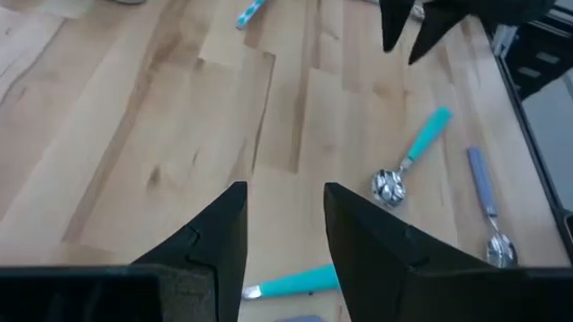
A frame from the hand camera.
Up or down relative to the camera picture to get the arm pointing at the pale blue handle @ (247,14)? up
Left or right of the gripper: the teal-handled spoon @ (389,190)? right
Do you know how far the fingertips are from the teal handle @ (439,117)? 0.385 m
Range to the pale blue handle @ (247,14)? 0.432 m
In which direction and by how much should the end effector translate sideways to align with the pale blue handle @ (247,14)? 0.023 m left
